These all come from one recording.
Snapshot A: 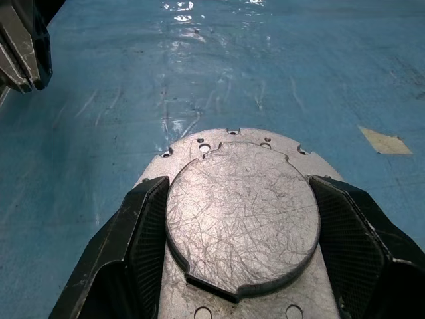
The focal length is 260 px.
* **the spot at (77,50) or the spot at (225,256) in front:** The spot at (225,256).
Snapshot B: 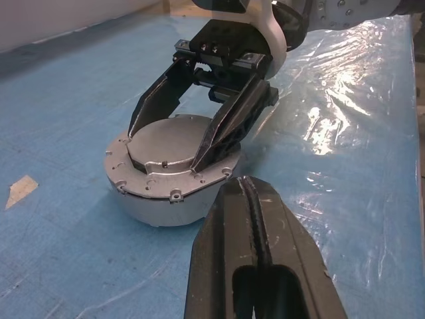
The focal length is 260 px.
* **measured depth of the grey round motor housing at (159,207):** 0.151 meters.
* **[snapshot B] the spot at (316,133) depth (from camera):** 0.240 meters.
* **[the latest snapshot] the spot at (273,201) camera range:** 0.077 meters.
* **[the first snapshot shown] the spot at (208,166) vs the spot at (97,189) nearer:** The spot at (208,166).
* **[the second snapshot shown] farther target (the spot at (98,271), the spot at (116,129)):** The spot at (116,129).
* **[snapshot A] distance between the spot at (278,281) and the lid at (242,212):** 0.023 meters.
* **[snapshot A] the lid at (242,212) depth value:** 0.086 meters.
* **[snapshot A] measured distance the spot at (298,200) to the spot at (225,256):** 0.032 meters.
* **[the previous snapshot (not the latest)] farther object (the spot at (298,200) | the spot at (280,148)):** The spot at (280,148).
